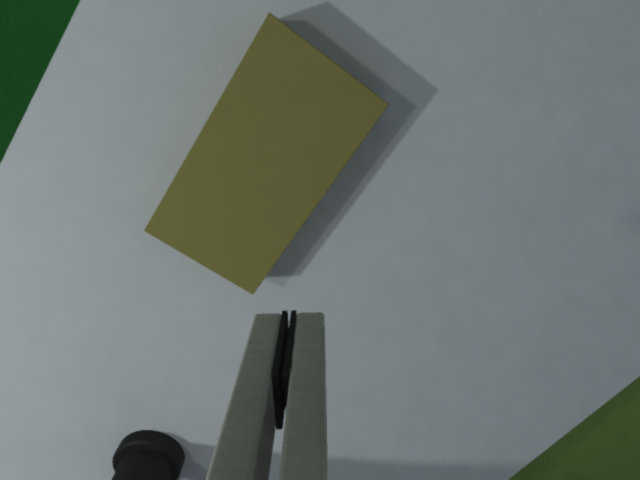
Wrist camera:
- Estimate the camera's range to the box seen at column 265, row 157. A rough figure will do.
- 36 cm
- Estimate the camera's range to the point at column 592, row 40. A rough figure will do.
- 37 cm
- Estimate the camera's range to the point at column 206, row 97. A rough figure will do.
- 38 cm
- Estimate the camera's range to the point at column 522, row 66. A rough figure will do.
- 38 cm
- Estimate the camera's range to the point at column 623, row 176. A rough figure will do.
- 42 cm
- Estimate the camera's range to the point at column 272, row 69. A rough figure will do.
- 34 cm
